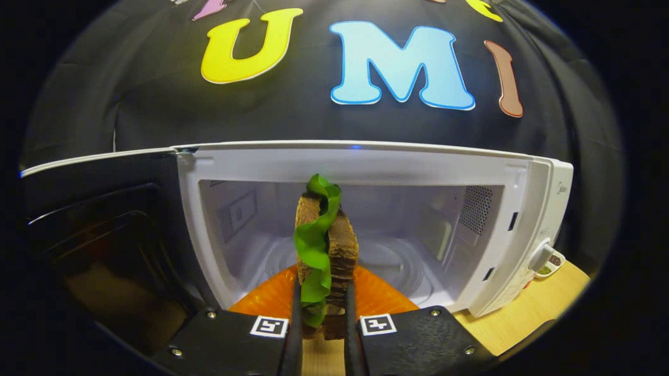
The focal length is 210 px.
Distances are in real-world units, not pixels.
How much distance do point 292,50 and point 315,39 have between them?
66 mm

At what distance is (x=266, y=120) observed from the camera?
16.96 inches

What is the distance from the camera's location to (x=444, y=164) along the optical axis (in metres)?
0.122

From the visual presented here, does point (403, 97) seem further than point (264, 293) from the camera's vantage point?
Yes

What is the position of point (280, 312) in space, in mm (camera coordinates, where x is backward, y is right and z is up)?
(-79, -25, -69)

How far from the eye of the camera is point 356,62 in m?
0.385

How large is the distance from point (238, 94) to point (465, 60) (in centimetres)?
59.9

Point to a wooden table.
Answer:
[532,313]

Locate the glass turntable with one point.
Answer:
[394, 262]

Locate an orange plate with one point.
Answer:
[378, 297]

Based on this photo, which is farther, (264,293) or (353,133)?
(353,133)

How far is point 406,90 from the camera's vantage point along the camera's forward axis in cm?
38.8

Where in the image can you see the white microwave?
[507,199]

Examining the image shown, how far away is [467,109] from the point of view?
38.0cm

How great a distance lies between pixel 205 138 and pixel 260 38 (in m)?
0.349

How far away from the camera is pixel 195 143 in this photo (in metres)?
0.455

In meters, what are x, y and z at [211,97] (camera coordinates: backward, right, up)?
(-0.422, -0.318, 0.272)

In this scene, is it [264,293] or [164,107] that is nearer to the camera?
[264,293]

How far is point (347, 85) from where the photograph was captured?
399 mm

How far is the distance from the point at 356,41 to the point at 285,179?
474 mm

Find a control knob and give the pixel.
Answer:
(540, 257)

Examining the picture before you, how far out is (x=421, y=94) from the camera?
38.6cm
